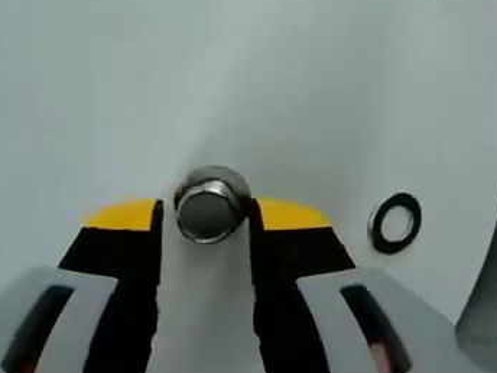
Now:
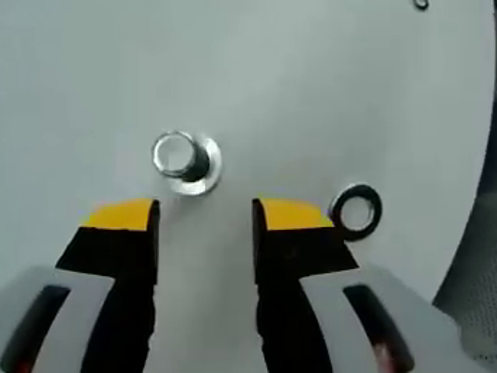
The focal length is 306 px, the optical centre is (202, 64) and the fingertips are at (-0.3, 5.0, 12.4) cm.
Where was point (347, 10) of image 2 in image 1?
out of view
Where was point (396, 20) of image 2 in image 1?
[410, 3]
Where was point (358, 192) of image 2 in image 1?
[399, 201]
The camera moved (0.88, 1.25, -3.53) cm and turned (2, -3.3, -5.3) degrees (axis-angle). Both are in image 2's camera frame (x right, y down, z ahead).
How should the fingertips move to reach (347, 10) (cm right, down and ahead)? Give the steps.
In image 1: out of view, so can't triangulate
Depth by eye ≈ 20.8 cm
Right of the camera ≈ 10.8 cm
Down from the camera ≈ -4.0 cm
Offset = (right, down, depth) − fingertips = (10.8, -4.0, 20.8) − (-0.3, 5.0, 12.4) = (11.1, -9.0, 8.4) cm
Between the fingers? no
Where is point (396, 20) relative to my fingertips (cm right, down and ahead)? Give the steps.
In image 1: (410, 3)
Lens distortion: too large to triangulate
Depth by eye ≈ 20.1 cm
Right of the camera ≈ 15.0 cm
Down from the camera ≈ -3.4 cm
Offset = (right, down, depth) − fingertips = (15.0, -3.4, 20.1) − (-0.3, 5.0, 12.4) = (15.3, -8.4, 7.7) cm
Between the fingers? no
